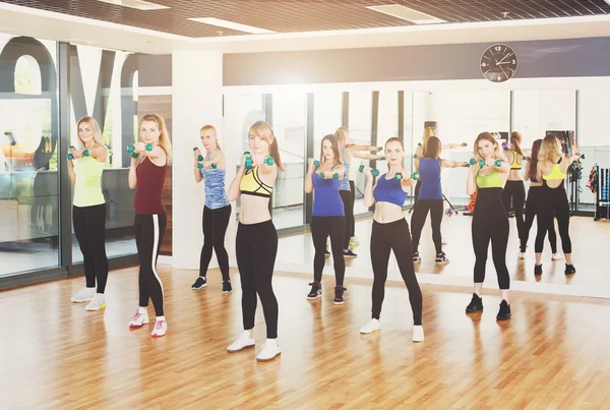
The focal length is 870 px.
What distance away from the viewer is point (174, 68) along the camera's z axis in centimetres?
955

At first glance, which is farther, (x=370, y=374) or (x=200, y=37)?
(x=200, y=37)

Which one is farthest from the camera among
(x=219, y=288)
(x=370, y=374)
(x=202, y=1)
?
(x=219, y=288)

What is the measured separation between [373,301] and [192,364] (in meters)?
1.58

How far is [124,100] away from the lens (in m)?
9.85

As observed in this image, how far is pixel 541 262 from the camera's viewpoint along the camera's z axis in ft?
28.8

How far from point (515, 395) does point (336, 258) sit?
2.91 meters

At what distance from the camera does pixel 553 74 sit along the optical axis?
827 centimetres

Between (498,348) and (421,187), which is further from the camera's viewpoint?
(421,187)

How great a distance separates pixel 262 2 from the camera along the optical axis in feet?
21.7

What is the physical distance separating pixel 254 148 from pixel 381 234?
1181 millimetres

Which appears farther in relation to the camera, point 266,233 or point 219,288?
point 219,288

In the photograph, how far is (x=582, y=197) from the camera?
9.20 metres

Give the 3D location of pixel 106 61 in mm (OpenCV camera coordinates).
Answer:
(-2185, -1576, 9570)

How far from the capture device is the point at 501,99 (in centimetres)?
863

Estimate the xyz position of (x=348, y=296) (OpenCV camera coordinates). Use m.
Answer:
(0.40, 0.85, 8.06)

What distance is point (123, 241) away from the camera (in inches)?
391

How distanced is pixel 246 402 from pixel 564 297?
425cm

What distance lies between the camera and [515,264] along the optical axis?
894 cm

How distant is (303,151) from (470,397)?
217 inches

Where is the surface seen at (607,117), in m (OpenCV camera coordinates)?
(2.87, -0.83, 8.27)

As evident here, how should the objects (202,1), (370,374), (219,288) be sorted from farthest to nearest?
1. (219,288)
2. (202,1)
3. (370,374)

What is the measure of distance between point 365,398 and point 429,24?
406cm
